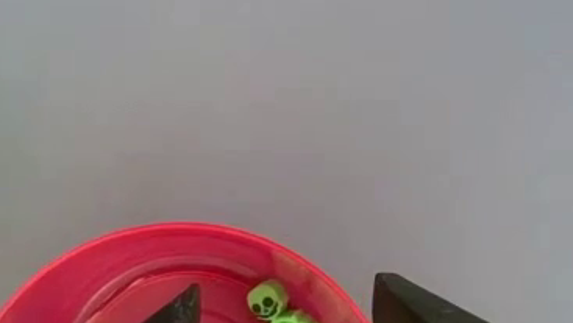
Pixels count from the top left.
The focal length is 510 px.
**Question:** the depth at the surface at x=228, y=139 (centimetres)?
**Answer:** It's 18cm away.

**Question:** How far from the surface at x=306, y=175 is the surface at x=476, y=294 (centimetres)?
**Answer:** 8cm or so.

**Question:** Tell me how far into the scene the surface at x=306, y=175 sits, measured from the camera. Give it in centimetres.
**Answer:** 18cm, roughly.

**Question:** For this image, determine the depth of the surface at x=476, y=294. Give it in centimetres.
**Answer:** 19cm from the camera.

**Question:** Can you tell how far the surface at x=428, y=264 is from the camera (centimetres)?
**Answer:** The depth is 19cm.

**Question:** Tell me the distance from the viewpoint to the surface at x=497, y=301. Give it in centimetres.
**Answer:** The depth is 19cm.

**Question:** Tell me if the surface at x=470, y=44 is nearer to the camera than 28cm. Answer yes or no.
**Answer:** Yes

